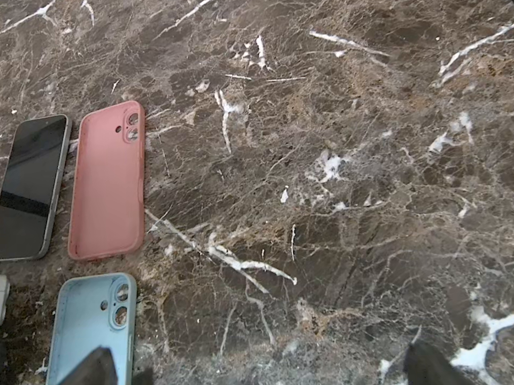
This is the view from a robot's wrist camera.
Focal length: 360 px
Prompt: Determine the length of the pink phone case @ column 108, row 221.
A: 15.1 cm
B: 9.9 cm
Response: A: 15.1 cm

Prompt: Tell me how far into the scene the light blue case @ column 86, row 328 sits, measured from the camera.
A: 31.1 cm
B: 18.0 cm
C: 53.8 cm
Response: A: 31.1 cm

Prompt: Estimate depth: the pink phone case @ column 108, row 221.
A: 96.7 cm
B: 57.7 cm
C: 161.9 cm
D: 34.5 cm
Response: D: 34.5 cm

